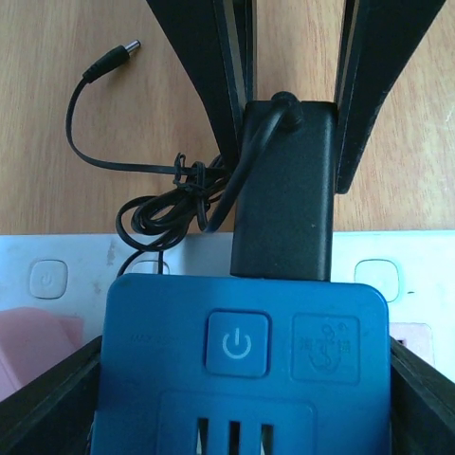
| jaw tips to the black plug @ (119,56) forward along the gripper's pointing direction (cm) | 14.0 |
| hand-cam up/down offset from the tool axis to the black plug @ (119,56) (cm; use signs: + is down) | -6.7 |
